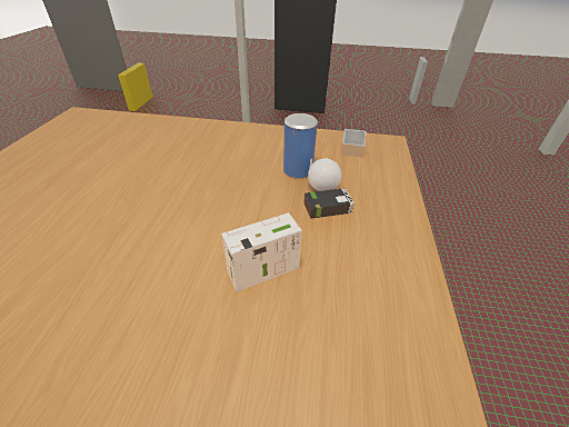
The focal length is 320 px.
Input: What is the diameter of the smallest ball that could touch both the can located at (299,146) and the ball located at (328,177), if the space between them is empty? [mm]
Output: ~15 mm.
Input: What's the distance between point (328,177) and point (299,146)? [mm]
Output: ~87 mm.
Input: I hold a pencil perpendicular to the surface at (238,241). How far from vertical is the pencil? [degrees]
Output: ~0 degrees.
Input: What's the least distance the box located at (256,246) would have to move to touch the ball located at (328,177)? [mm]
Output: ~157 mm.
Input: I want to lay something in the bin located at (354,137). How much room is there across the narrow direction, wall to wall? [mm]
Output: ~46 mm.
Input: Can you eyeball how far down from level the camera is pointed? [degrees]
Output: ~41 degrees.
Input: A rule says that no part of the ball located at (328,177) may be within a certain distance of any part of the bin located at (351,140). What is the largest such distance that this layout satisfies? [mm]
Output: ~116 mm.
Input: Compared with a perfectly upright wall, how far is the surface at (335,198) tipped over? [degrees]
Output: ~90 degrees.
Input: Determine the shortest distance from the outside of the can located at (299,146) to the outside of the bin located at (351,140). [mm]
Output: ~96 mm.
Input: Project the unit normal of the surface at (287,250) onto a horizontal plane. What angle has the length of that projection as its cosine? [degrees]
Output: ~0 degrees.
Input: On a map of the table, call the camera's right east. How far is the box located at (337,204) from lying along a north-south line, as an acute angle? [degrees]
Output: ~76 degrees.
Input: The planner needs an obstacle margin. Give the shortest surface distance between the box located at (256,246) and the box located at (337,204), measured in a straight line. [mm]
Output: ~91 mm.
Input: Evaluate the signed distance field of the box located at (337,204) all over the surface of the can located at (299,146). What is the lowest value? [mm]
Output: ~78 mm.
